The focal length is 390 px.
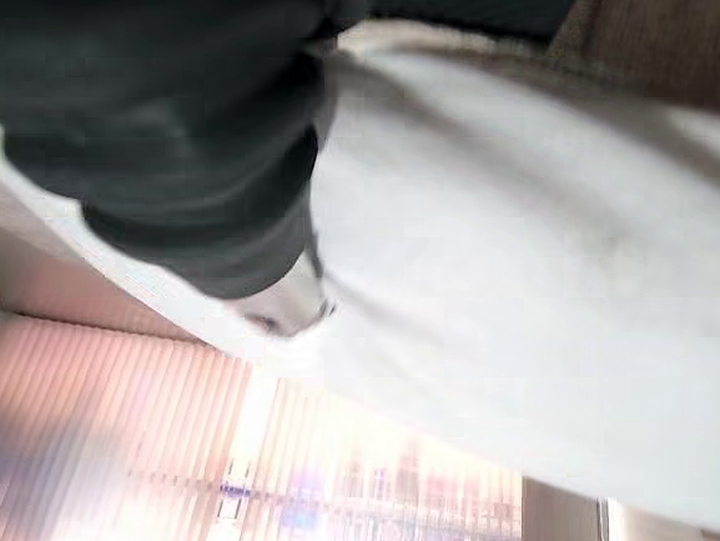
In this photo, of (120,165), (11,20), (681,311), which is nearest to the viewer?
(11,20)

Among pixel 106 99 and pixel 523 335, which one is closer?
pixel 106 99

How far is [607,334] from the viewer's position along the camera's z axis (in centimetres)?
13.0

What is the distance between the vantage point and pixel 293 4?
0.066 m

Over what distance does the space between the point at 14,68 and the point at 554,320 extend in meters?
0.139

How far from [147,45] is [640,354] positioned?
15.7 centimetres

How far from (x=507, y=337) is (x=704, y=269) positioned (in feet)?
0.184

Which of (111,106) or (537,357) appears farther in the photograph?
(537,357)

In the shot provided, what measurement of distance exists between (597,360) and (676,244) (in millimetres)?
48

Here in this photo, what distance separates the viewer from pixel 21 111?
62mm

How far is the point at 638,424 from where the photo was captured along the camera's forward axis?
6.16 inches

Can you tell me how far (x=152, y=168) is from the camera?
71mm

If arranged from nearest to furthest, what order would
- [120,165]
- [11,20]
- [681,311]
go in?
[11,20]
[120,165]
[681,311]

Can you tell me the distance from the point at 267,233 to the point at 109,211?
33 millimetres

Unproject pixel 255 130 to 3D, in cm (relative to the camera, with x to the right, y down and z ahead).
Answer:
(-1.9, -2.6, 7.4)

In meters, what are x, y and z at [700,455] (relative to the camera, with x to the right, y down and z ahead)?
(0.138, 0.075, 0.160)

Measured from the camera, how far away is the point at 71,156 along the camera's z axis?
72mm

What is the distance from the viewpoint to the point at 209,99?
6.5cm

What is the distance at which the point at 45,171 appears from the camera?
75 mm

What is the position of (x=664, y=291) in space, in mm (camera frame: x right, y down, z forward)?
(89, 6, 119)

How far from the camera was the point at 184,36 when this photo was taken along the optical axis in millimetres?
56

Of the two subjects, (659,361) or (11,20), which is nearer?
(11,20)
